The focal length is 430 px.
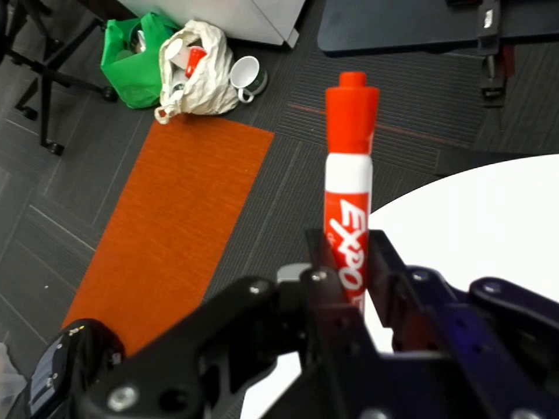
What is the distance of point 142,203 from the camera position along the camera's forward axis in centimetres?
155.5

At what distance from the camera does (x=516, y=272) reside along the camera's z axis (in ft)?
1.20

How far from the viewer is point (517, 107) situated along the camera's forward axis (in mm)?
1060

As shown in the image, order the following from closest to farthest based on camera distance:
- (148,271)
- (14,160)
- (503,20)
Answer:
(503,20), (148,271), (14,160)

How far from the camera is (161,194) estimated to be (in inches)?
60.12

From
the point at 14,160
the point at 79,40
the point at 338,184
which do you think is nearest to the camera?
the point at 338,184

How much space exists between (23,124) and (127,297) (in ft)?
3.88

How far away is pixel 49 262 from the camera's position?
171.7 centimetres

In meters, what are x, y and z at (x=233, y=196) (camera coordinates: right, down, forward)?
(-0.151, -0.041, 1.380)

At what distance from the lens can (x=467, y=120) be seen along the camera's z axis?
1107 mm

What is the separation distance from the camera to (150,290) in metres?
1.44

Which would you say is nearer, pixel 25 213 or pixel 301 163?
pixel 301 163

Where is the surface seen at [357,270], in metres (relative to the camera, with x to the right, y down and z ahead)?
(0.028, 0.022, 0.152)

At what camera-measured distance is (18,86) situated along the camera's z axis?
2169 mm

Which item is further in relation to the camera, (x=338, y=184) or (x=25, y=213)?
(x=25, y=213)

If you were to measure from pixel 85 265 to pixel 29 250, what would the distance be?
37.8 cm

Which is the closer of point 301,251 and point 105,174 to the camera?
point 301,251

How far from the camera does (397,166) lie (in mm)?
1161

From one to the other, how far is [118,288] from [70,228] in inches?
15.53

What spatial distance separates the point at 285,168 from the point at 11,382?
4.222 feet

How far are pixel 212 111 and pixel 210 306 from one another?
1.41 m

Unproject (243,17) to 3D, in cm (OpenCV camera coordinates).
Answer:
(-10.9, -58.1, 129.1)

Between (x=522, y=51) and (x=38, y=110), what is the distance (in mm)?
1986
